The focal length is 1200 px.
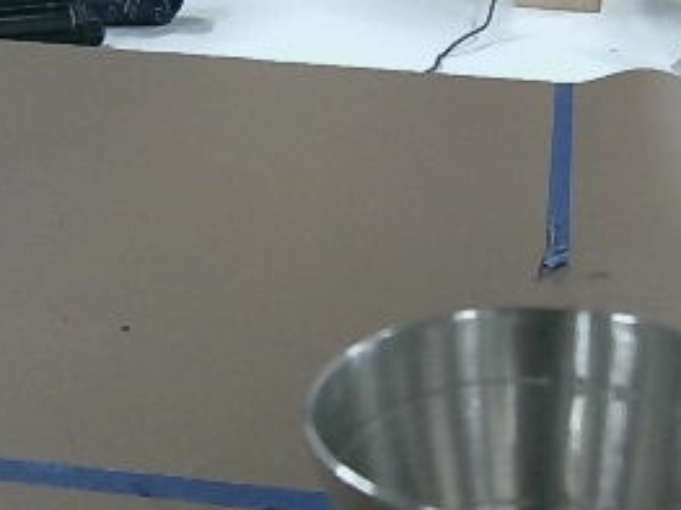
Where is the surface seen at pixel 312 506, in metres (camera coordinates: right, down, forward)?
(-0.007, 0.068, 0.333)

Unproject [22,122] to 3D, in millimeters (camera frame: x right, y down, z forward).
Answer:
(-156, -65, 606)

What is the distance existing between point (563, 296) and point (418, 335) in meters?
0.262

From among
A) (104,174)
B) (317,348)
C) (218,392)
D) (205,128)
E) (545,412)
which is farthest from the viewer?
(205,128)

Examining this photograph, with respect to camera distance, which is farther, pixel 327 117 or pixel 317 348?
pixel 327 117

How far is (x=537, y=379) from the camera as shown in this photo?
0.633 feet

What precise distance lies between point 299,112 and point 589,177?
6.38 inches

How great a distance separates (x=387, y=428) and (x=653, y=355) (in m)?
0.043

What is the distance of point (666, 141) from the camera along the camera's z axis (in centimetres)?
59.5

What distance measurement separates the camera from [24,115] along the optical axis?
61.8 centimetres

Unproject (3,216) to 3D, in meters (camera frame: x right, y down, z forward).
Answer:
(-0.137, -0.016, 0.506)

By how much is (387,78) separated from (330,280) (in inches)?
10.04

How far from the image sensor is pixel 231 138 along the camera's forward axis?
59.1 cm

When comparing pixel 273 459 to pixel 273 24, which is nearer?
pixel 273 459

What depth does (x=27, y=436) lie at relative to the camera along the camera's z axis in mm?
364

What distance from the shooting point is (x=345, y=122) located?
24.13 inches

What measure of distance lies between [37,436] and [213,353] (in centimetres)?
6.5

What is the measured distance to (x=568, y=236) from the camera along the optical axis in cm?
49.1

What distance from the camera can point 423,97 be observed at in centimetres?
65.4

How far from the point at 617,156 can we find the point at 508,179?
6.6 centimetres

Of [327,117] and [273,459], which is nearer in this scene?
[273,459]

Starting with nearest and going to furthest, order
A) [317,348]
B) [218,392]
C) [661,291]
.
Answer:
1. [218,392]
2. [317,348]
3. [661,291]

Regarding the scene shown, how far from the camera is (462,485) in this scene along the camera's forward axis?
0.633 feet
